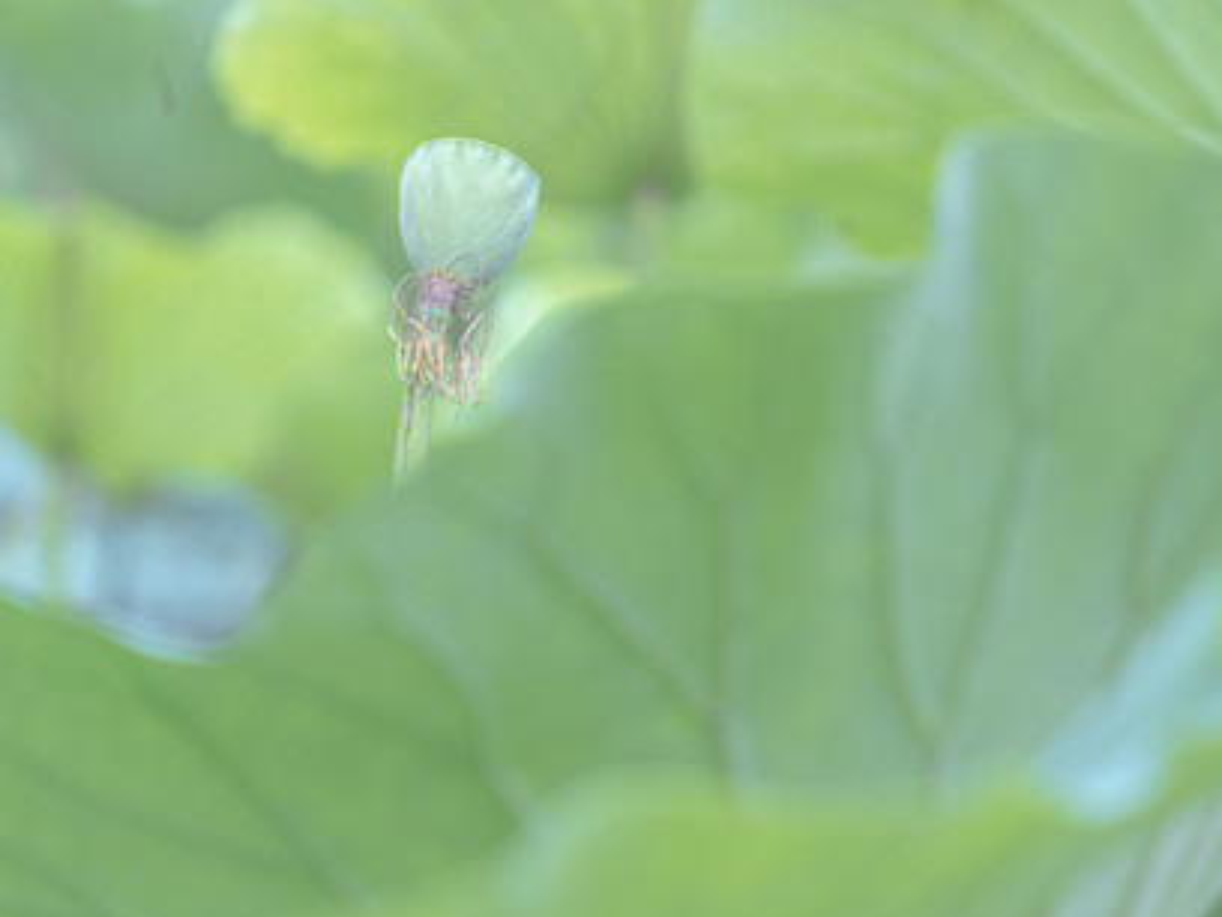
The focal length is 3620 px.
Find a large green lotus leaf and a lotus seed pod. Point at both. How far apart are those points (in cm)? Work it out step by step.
Large green lotus leaf: at (953, 462), depth ≈ 134.7 cm
Lotus seed pod: at (465, 208), depth ≈ 144.5 cm
Gap across the image ≈ 21.6 cm
Depth gap = 144.5 − 134.7 = 9.8 cm
Total distance = √(gap across the image² + depth gap²) = √(21.6² + 9.8²) = 23.7 cm
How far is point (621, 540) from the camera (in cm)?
132.5
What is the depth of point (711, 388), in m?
1.31
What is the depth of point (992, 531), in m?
1.35
